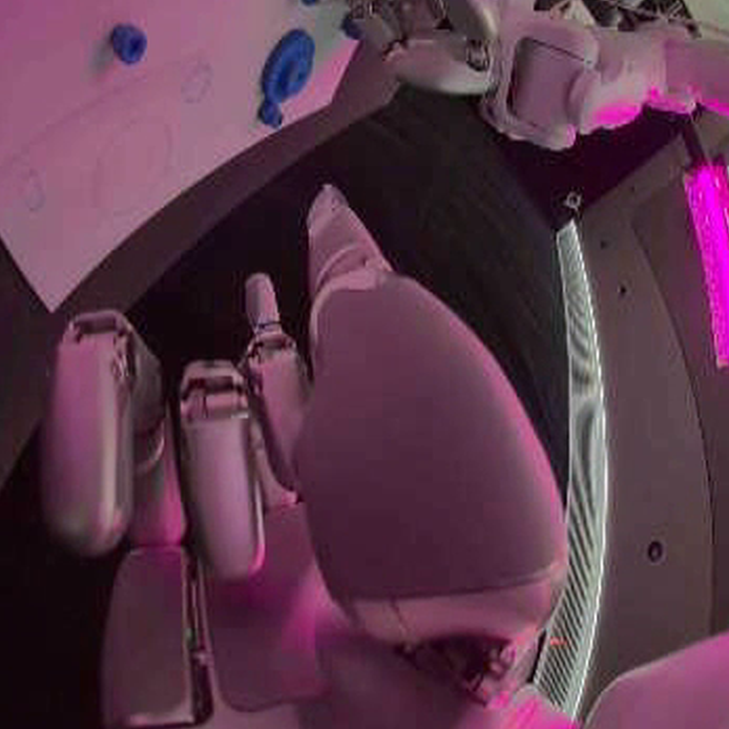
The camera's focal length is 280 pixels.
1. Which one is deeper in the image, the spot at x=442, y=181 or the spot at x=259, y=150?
the spot at x=442, y=181
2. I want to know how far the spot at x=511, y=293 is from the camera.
1.4 m
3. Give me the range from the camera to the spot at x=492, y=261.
1.4 m
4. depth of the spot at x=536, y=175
2.1 m
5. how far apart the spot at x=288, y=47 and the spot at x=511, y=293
1.5 m
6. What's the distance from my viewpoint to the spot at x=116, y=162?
0.1 m
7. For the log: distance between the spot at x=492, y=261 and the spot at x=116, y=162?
1.6 m
